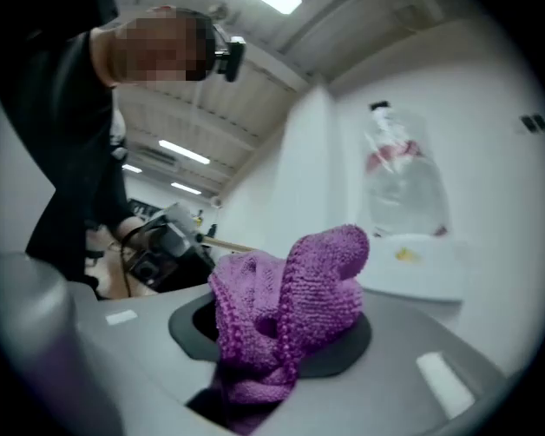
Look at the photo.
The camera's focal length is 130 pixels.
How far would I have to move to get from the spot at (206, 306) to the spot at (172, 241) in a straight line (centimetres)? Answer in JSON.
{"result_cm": 16.0}
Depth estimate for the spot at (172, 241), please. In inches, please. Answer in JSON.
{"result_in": 6.7}
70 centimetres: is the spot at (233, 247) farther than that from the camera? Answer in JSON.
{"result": true}
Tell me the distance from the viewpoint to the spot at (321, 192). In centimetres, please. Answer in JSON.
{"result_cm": 70.3}
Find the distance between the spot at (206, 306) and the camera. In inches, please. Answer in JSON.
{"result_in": 2.4}
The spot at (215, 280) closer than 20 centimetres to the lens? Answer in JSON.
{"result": true}
